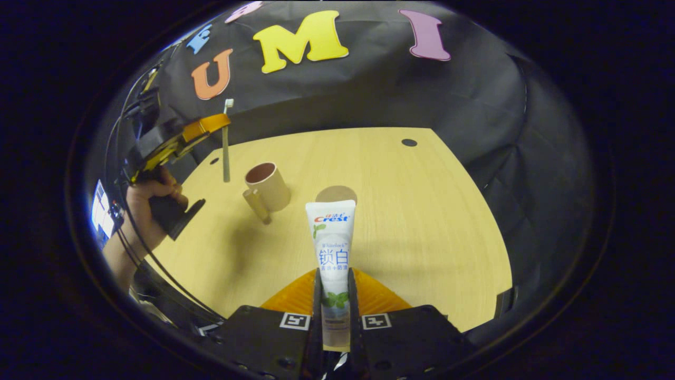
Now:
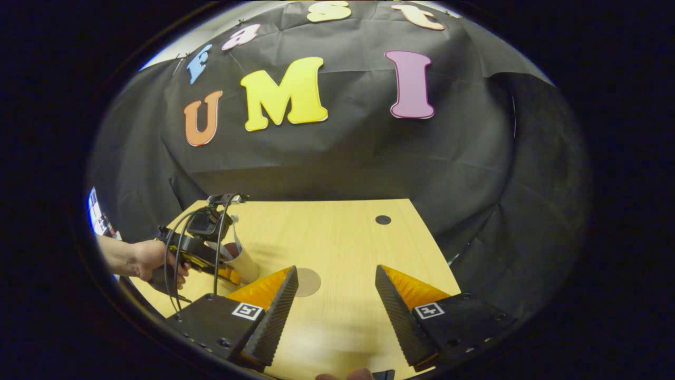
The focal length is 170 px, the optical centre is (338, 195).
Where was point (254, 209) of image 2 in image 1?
[278, 138]
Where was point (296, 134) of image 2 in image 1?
[317, 69]
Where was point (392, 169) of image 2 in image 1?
[414, 100]
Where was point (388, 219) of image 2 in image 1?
[414, 142]
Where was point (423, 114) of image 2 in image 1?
[441, 57]
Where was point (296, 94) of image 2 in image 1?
[314, 38]
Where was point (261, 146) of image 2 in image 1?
[280, 84]
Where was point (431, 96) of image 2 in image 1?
[446, 45]
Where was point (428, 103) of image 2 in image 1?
[444, 49]
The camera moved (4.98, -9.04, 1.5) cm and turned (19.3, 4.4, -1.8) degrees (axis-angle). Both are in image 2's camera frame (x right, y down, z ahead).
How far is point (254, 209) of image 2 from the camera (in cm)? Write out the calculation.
In image 1: (278, 138)
Lens distortion: too large to triangulate
Depth by eye ≈ 60.6 cm
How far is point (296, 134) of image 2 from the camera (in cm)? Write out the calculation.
In image 1: (317, 69)
Lens distortion: too large to triangulate
Depth by eye ≈ 57.1 cm
